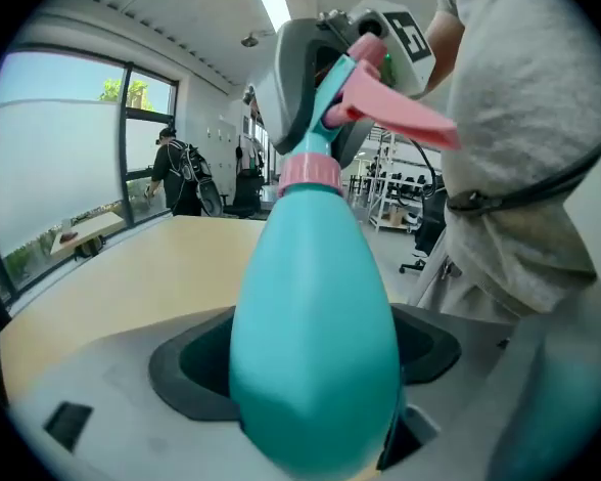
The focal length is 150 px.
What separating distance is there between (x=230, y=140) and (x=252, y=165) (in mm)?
1004

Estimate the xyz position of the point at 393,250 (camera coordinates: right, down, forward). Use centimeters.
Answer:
(148.5, 17.1, 224.8)

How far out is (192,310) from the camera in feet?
0.88

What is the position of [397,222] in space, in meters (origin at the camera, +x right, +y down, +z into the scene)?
(1.905, -0.339, 2.713)

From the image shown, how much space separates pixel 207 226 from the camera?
67.3cm

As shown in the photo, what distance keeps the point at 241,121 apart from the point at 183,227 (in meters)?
4.10

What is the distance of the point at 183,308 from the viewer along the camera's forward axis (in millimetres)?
269

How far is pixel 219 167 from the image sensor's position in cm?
233.6

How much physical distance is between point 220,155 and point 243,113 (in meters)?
2.10

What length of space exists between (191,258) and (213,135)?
251.8 cm

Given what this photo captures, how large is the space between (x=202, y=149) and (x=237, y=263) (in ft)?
7.97

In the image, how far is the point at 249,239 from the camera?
579mm

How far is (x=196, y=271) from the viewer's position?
381 millimetres

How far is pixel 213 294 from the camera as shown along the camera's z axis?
1.048 feet

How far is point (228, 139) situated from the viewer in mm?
2379

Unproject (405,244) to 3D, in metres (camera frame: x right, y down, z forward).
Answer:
(1.880, 0.084, 2.441)

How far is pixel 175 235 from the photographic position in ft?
1.84
